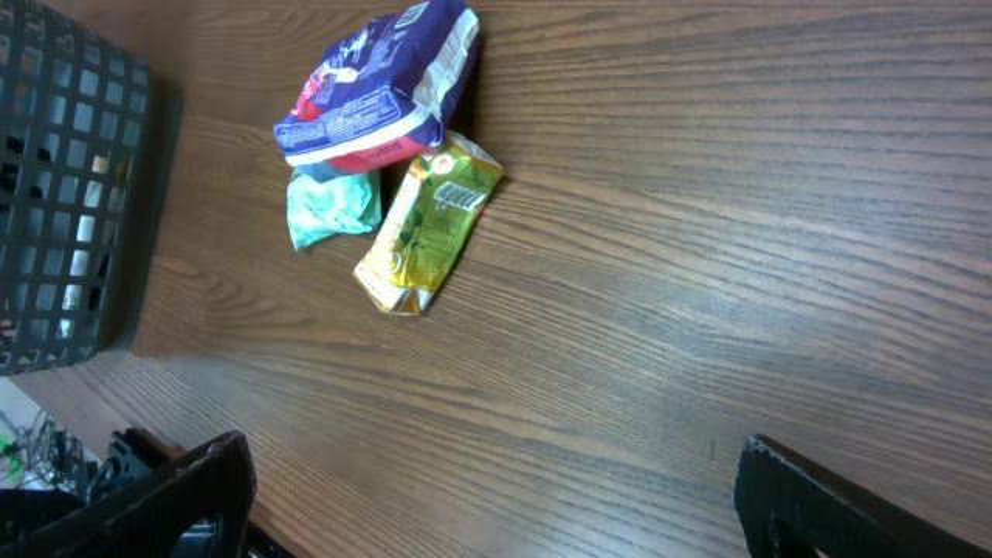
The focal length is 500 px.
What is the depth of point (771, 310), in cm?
28.9
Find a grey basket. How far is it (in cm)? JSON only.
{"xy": [73, 82], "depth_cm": 49.5}
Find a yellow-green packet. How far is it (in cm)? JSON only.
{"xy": [453, 177], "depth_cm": 34.1}
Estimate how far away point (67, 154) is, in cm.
49.6
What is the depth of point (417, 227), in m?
0.355
